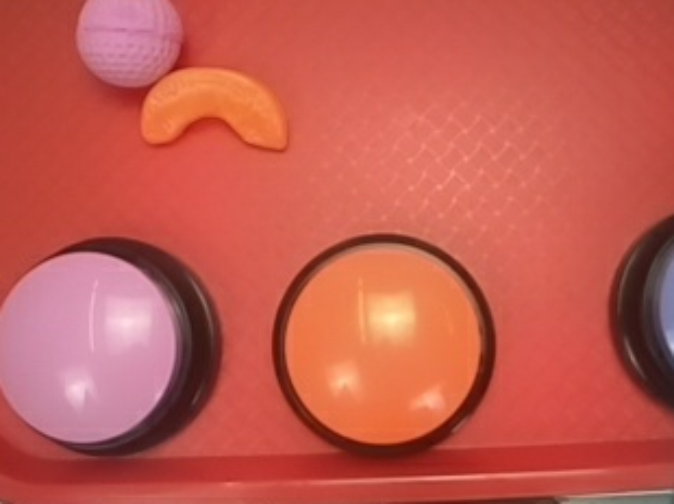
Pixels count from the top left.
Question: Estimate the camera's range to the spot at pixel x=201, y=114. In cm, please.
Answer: 30.1cm

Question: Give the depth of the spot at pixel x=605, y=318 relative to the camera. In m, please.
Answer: 0.285m

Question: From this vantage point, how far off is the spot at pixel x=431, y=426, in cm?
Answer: 25.9cm

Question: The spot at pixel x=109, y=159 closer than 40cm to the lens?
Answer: yes

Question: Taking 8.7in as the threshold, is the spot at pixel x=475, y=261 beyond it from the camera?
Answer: yes

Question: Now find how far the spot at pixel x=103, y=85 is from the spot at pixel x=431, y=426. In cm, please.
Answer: 19.9cm

